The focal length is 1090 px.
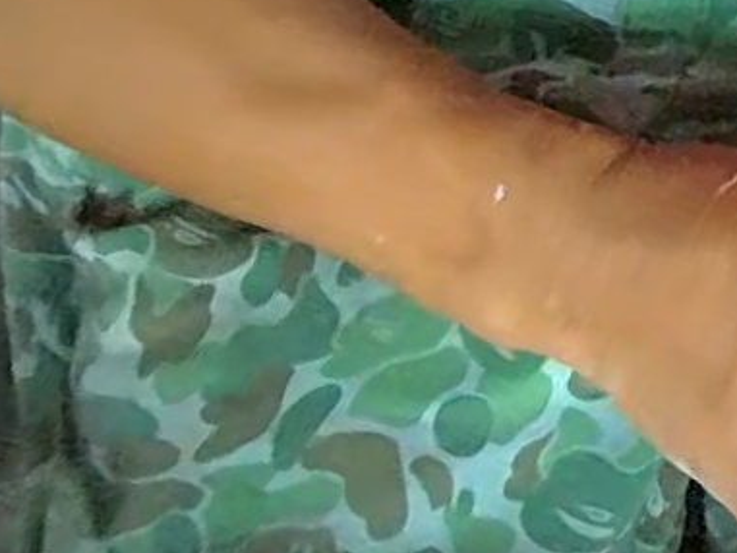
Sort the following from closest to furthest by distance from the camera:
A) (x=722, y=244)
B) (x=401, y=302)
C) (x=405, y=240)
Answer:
(x=722, y=244) < (x=405, y=240) < (x=401, y=302)

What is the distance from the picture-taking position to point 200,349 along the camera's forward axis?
300 millimetres

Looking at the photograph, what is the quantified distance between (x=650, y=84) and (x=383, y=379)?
0.11 m

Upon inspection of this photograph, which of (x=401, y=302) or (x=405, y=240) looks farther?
(x=401, y=302)

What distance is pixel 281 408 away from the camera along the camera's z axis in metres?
0.29

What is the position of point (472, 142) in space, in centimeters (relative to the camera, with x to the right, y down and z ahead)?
(2.6, -3.3, 26.4)

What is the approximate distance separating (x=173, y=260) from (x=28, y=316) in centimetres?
11.0

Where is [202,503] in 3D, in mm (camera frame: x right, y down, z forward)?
(-42, 58, 289)

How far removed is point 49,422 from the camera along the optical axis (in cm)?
39.6

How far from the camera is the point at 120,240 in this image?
31.3 cm

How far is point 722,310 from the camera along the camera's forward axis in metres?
0.23

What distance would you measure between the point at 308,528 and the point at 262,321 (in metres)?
0.06

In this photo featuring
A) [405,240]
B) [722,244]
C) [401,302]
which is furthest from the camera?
[401,302]

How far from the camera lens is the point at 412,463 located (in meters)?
0.29

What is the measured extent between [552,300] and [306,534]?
0.286 ft

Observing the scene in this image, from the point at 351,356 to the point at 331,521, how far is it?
0.04m

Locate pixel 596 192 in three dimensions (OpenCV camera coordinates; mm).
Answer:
(54, -20, 253)

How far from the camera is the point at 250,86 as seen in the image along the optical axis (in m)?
0.28

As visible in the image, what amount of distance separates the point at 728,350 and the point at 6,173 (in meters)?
0.27

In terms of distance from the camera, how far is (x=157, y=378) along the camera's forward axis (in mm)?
302

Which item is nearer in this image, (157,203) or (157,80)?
(157,80)

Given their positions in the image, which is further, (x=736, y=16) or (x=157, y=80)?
(x=736, y=16)

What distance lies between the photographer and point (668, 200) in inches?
9.51
